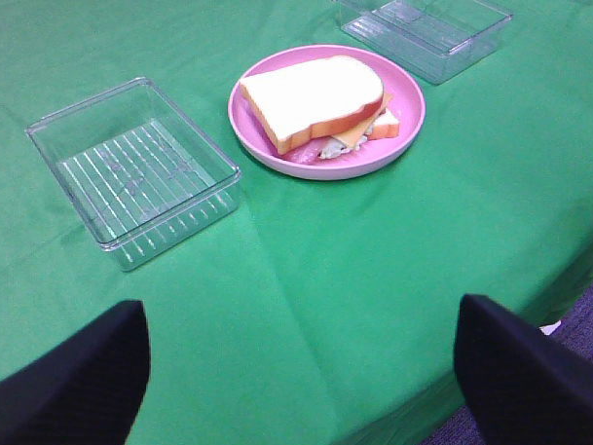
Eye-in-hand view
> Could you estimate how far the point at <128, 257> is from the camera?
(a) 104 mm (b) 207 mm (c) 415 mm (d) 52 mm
c
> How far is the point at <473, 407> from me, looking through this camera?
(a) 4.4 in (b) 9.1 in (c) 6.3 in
a
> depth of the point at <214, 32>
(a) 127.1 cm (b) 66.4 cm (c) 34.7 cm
b
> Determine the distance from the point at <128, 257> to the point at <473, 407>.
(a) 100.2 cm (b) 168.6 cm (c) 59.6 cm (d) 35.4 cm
d
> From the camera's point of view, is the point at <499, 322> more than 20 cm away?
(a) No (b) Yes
a
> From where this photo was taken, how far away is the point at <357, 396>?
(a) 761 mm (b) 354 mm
b
